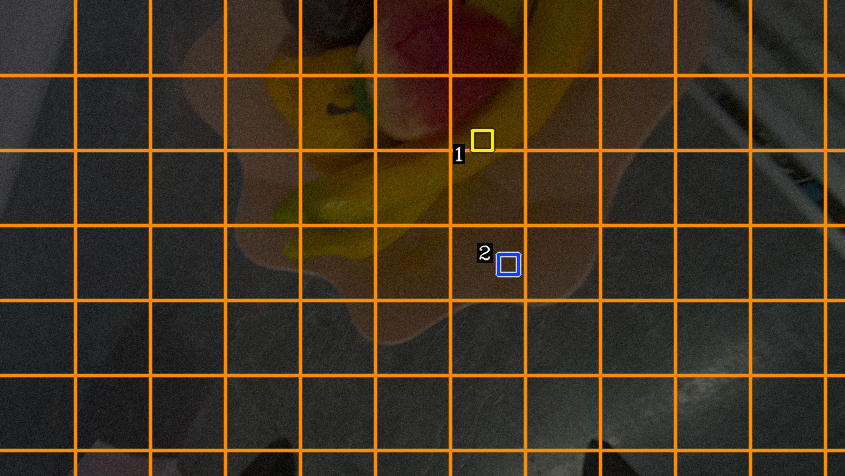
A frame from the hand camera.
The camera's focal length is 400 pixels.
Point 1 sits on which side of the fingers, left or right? I'm going with right.
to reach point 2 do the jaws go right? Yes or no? Yes
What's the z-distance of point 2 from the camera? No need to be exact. 8 inches or so.
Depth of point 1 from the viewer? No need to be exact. Depth: 7 inches.
